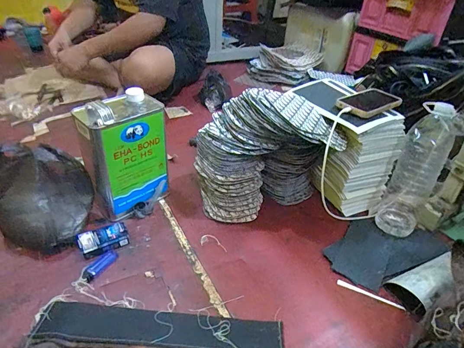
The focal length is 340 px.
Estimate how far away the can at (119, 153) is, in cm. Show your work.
Edges: (114, 96), (144, 214)
True size across the view: about 27.4 cm
Size in pixels = sqrt((144 - 114)^2 + (214 - 96)^2) = 122 px
Depth = focal length * true size / size in pixels = 340 * 27.4 / 122 = 76.4 cm
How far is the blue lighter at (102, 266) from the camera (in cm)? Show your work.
Edges: (83, 279), (115, 251)
True size across the view: about 8.2 cm
Size in pixels = sqrt((115 - 83)^2 + (279 - 251)^2) = 43 px
Depth = focal length * true size / size in pixels = 340 * 8.2 / 43 = 64.8 cm
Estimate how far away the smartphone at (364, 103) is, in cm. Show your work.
Edges: (335, 105), (402, 99)
True size across the view: about 14.7 cm
Size in pixels = sqrt((402 - 335)^2 + (105 - 99)^2) = 67 px
Depth = focal length * true size / size in pixels = 340 * 14.7 / 67 = 74.6 cm
